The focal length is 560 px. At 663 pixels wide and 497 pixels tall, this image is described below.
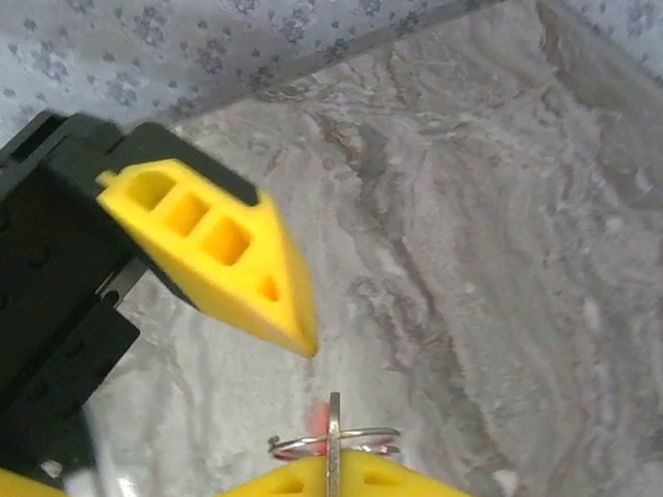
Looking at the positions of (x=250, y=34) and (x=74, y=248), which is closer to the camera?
(x=74, y=248)

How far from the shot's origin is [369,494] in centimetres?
7.4

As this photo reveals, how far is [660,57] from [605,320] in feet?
1.238

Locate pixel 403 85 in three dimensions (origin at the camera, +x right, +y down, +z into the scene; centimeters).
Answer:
(8.9, -20.3, 70.1)

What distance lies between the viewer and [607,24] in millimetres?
740

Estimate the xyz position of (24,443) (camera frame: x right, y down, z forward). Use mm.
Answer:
(-92, 59, 161)

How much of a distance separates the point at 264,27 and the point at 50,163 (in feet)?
2.058

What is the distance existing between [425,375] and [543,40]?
49.4cm

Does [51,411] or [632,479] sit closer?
[51,411]

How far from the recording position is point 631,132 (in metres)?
0.638

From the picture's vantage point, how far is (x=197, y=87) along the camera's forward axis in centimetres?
73.1

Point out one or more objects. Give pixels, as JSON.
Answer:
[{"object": "flat silvery key", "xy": [333, 438]}]

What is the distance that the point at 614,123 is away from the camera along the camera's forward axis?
646 millimetres

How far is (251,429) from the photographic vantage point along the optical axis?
0.475 m

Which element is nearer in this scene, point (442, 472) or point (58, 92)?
point (442, 472)

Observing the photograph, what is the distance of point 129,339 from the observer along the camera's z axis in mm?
182

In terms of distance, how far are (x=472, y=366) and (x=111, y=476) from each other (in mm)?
329

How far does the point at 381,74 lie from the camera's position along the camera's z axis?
2.346 feet
